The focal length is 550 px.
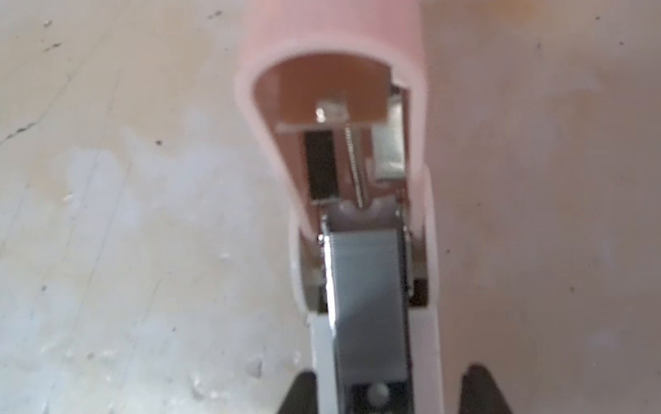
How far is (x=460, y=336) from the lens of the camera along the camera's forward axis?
129 millimetres

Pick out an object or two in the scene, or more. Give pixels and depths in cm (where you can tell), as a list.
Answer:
- stapler (328,15)
- staples (368,295): 10.7 cm

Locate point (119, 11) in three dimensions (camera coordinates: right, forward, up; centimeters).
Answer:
(-4.9, 12.9, 4.4)

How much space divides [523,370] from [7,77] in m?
0.135

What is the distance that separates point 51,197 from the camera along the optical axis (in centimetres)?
13.7

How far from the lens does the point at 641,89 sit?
0.117m

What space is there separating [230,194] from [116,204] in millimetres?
27

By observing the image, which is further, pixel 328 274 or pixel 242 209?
pixel 242 209

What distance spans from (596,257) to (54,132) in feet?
0.420

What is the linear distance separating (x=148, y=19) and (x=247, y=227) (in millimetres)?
51

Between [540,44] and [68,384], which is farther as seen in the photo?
[68,384]

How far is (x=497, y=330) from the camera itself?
128 millimetres

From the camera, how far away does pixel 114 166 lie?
134 mm

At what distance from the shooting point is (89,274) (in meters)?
0.138

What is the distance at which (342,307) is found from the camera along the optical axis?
108 mm

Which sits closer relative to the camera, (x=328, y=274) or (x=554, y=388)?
(x=328, y=274)

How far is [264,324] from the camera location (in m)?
0.135

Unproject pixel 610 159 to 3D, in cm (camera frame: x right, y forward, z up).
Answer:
(6.4, 12.0, 1.0)
